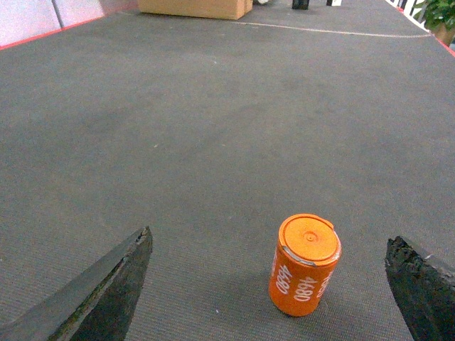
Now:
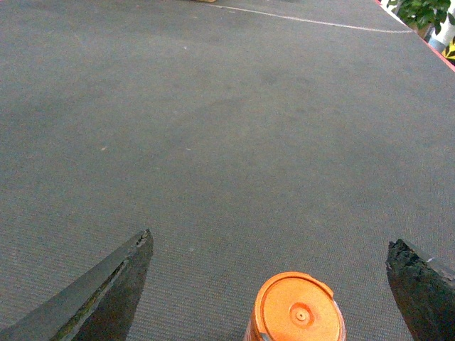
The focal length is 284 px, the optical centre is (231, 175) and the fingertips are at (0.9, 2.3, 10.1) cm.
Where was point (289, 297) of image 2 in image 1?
[302, 228]
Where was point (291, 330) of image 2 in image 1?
[303, 244]
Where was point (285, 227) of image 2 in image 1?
[304, 202]
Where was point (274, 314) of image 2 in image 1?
[291, 236]
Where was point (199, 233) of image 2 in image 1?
[235, 206]
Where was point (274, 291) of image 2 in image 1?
[292, 224]
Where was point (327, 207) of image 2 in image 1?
[339, 188]
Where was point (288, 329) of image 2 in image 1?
[301, 244]
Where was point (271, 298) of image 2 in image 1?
[290, 228]
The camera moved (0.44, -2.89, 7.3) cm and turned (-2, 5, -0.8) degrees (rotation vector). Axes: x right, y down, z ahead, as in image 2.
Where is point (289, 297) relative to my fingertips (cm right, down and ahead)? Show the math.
Same point in image 1: (302, 228)
Lens distortion: small
Without the rotation = (302, 228) rotated by (2, -5, 0.8) degrees = (275, 218)
Parallax in y = 218 - 297 = -79 px
Pixels from centre = 218 - 175 = 43 px
Depth = (focal length * move down - pixels from centre * move ahead) / parallax = (284 * (-2.89) - 43 * 7.3) / (-79) = (-820.76 - 313.9) / (-79) = -1134.66 / (-79) = 14.4 cm
Right of the camera = (x - centre x) * depth / focal length = (289 - 231) * 14.4 / 284 = 2.9 cm
Down from the camera = (y - centre y) * depth / focal length = (297 - 175) * 14.4 / 284 = 6.2 cm
From the fingertips = (right, down, depth) - fingertips = (2.9, 6.2, 14.4) - (0.9, 2.3, 10.1) = (2.0, 3.9, 4.3) cm
Would closing now pinch that exact spot? no
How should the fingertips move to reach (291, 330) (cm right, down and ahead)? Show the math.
Same point in image 1: (303, 244)
Lens distortion: small
Without the rotation = (303, 244) rotated by (2, -5, 0.8) degrees = (276, 233)
Parallax in y = 233 - 330 = -97 px
Pixels from centre = 233 - 175 = 58 px
Depth = (focal length * move down - pixels from centre * move ahead) / parallax = (284 * (-2.89) - 58 * 7.3) / (-97) = (-820.76 - 423.4) / (-97) = -1244.16 / (-97) = 12.8 cm
Right of the camera = (x - centre x) * depth / focal length = (291 - 231) * 12.8 / 284 = 2.7 cm
Down from the camera = (y - centre y) * depth / focal length = (330 - 175) * 12.8 / 284 = 7.0 cm
From the fingertips = (right, down, depth) - fingertips = (2.7, 7.0, 12.8) - (0.9, 2.3, 10.1) = (1.8, 4.7, 2.7) cm
Would closing now pinch that exact spot? no
